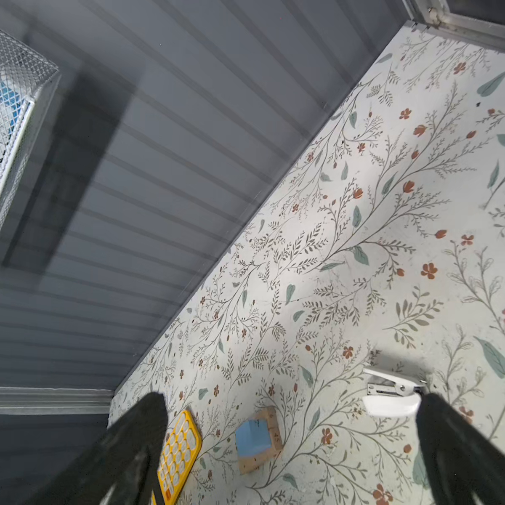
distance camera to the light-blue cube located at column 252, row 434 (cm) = 34.8
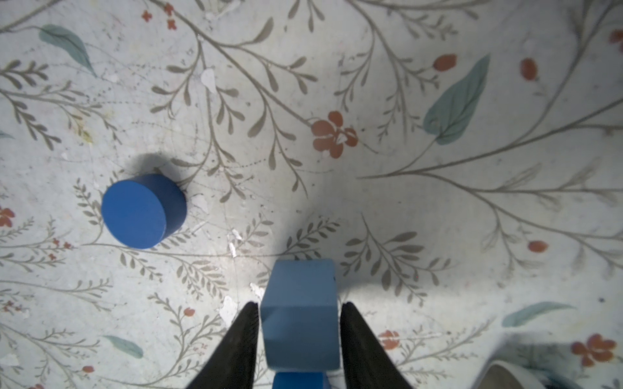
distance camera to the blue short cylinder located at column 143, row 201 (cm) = 9.2
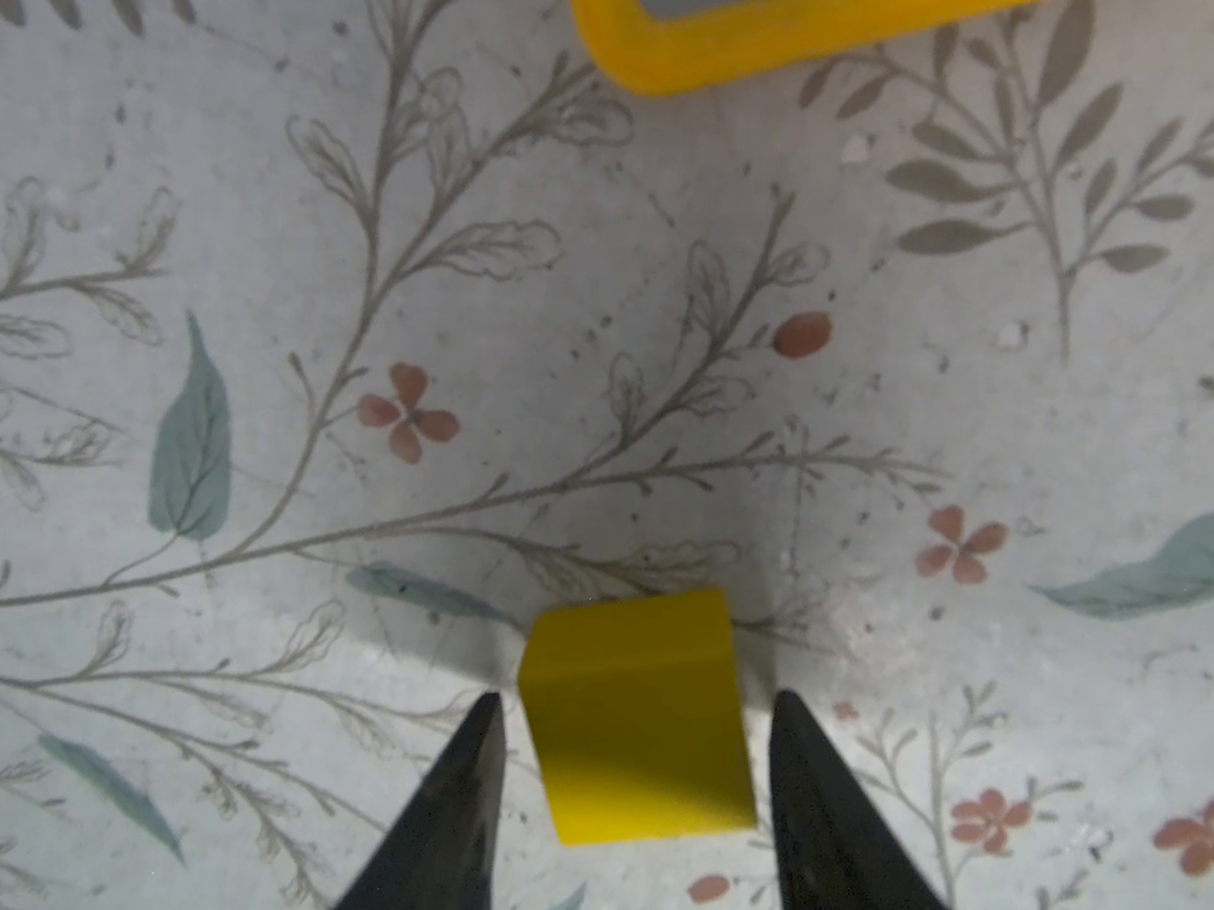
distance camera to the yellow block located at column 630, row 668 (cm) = 8.5
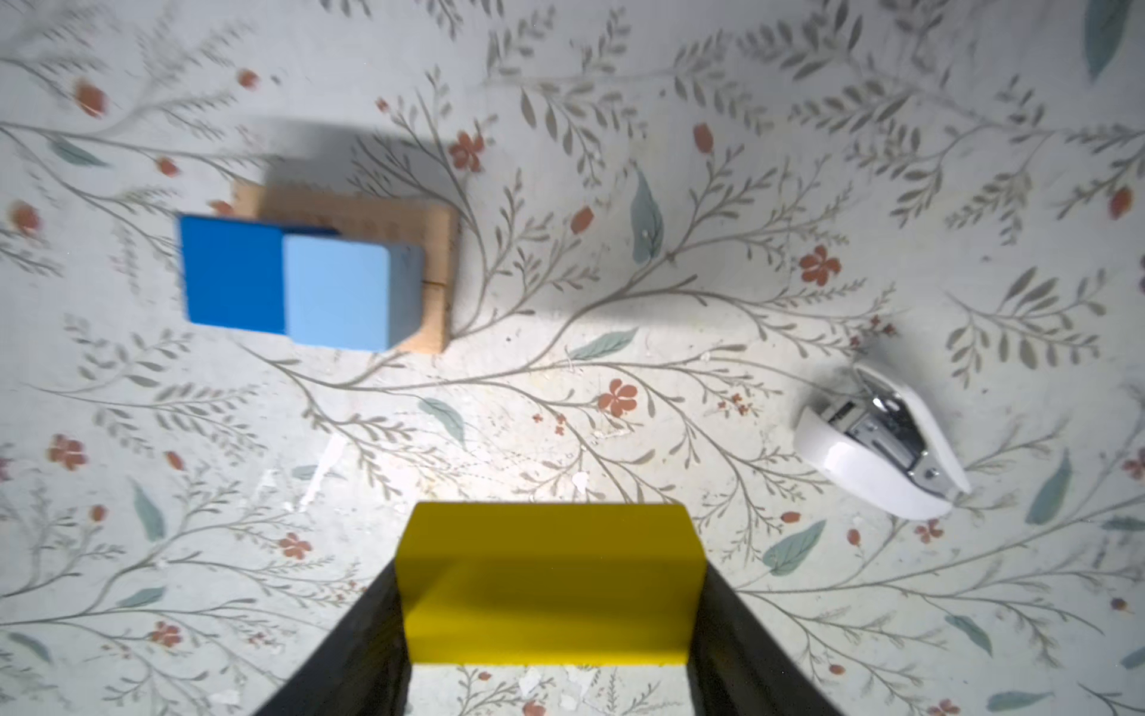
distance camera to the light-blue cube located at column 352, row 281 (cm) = 11.4
